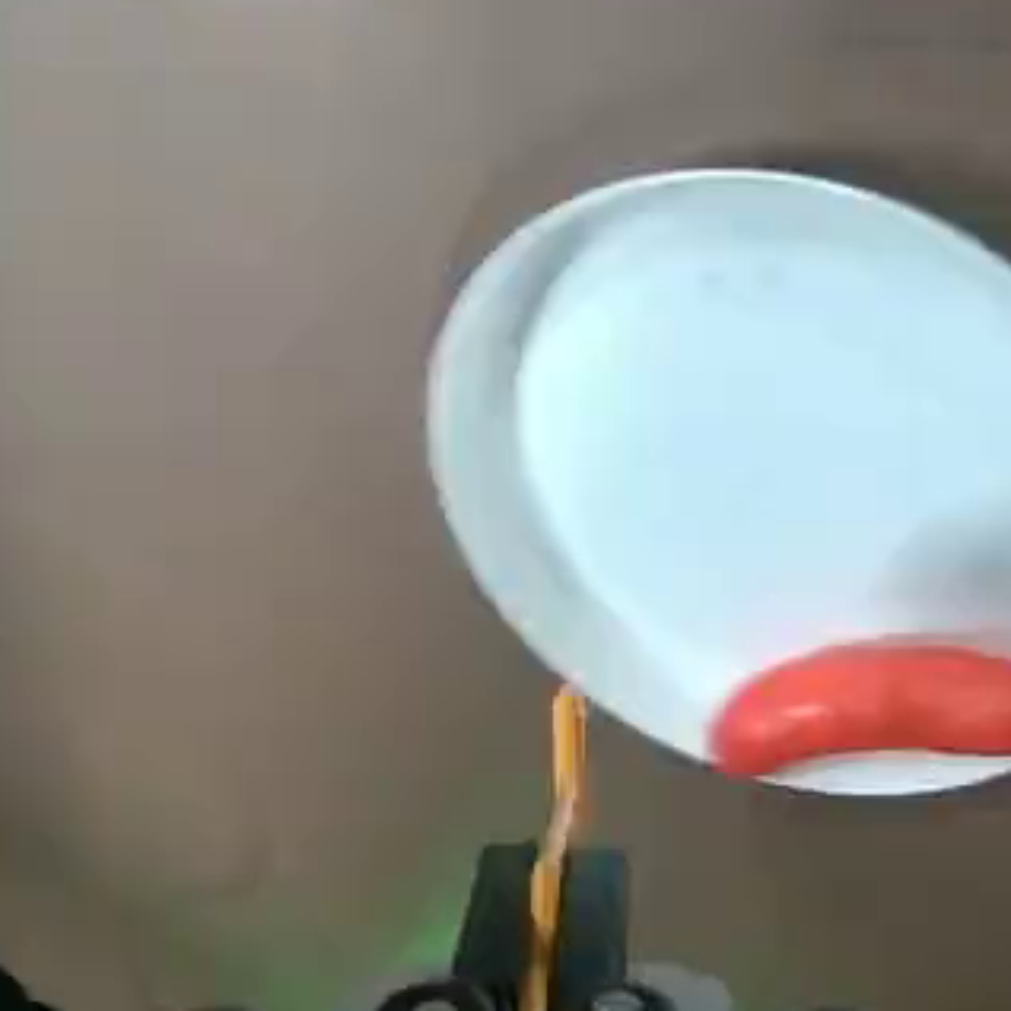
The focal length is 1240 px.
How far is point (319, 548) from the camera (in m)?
0.41
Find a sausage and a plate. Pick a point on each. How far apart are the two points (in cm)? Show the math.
Sausage: pixel (859, 697), depth ≈ 31.3 cm
Plate: pixel (755, 418), depth ≈ 30.3 cm
Gap across the image ≈ 7.6 cm
Depth gap = 31.3 − 30.3 = 1.0 cm
Straight-line distance = √(gap across the image² + depth gap²) = √(7.6² + 1.0²) = 7.7 cm
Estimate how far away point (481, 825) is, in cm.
45.6
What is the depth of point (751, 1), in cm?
25.4
